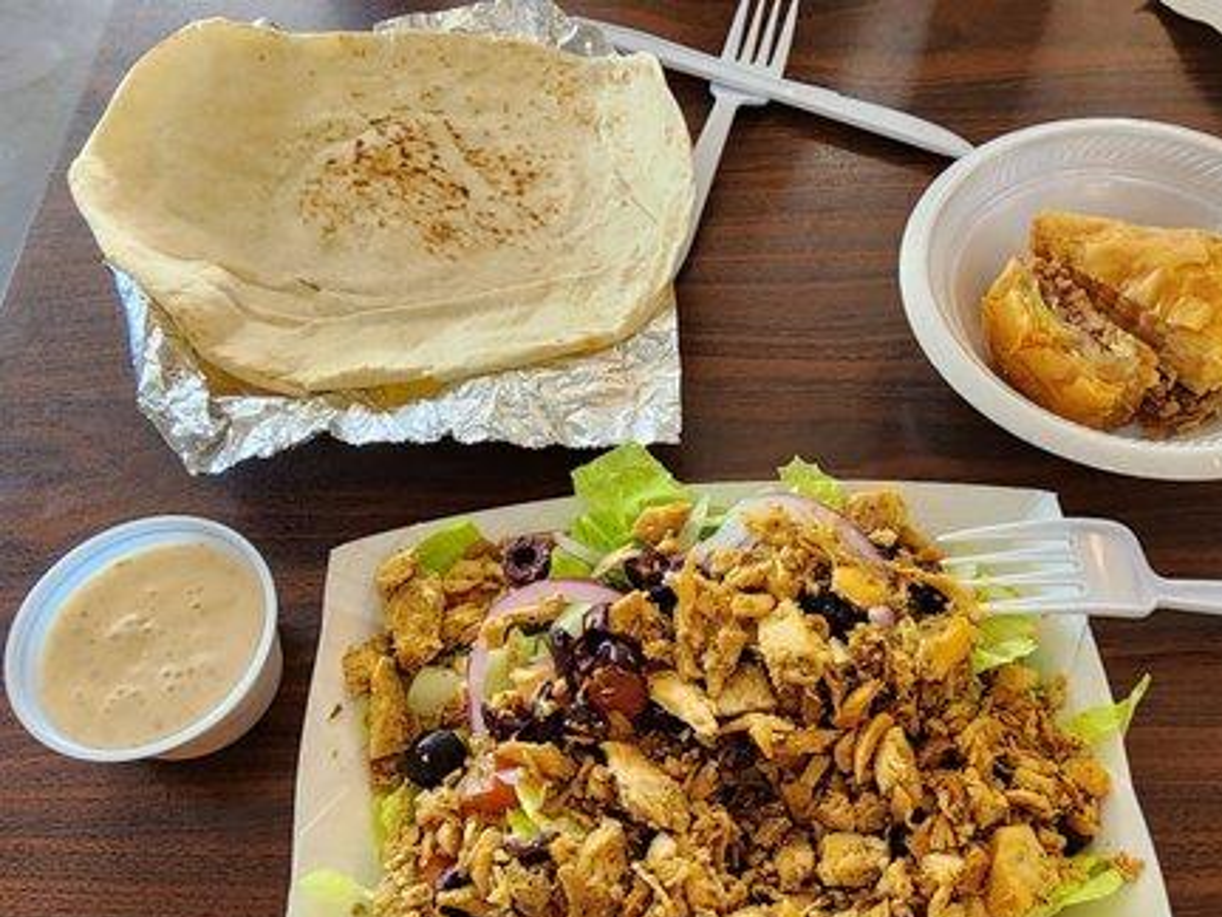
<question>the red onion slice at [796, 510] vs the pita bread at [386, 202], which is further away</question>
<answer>I'd go with the pita bread.</answer>
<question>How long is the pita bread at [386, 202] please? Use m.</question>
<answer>It measures roughly 0.201 m.</answer>
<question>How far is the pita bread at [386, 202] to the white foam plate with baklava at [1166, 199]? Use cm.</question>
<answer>I get 26.0 cm.</answer>
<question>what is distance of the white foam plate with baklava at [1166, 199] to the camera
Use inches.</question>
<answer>I'd estimate 26.6 in.</answer>
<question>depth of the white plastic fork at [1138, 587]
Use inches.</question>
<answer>About 22.8 in.</answer>
